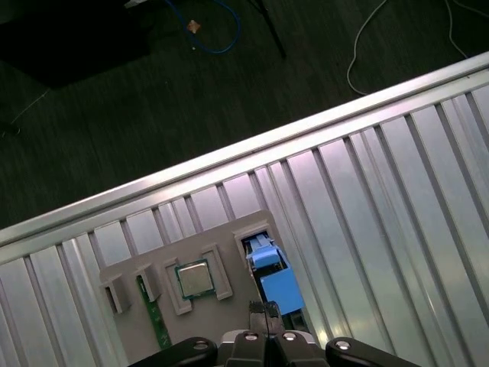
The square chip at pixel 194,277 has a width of 3.5 centimetres.
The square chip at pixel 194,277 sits 32.6 centimetres from the camera.
